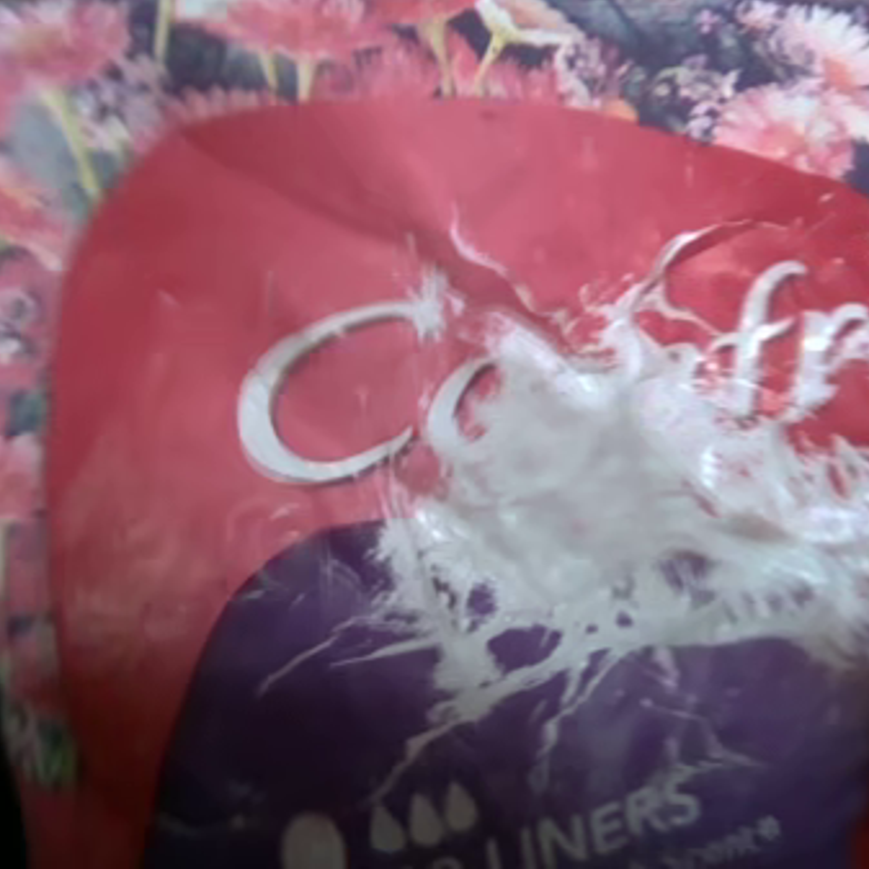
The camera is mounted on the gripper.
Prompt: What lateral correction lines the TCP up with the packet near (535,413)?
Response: 0.2 inches to the right.

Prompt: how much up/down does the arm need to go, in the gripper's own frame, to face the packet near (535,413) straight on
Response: 1.5 inches up.

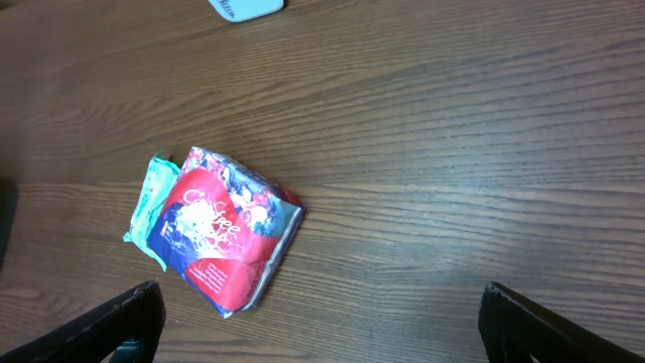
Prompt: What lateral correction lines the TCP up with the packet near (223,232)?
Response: 3.5 inches to the left.

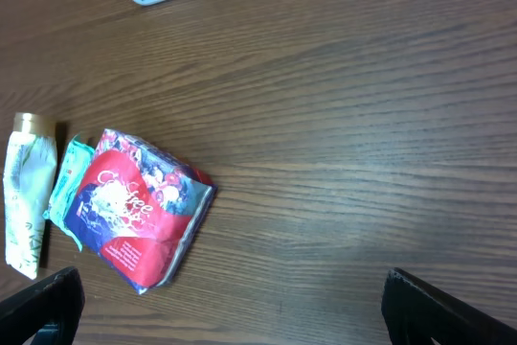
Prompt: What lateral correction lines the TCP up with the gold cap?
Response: 10.2 inches to the left.

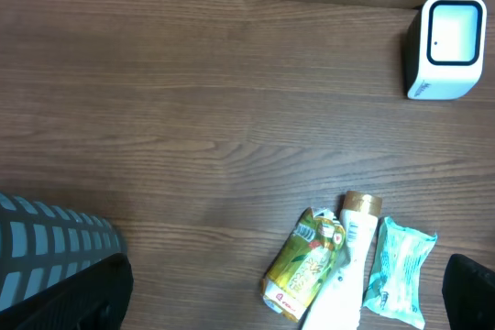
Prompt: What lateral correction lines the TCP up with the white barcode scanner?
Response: 8.7 inches to the right.

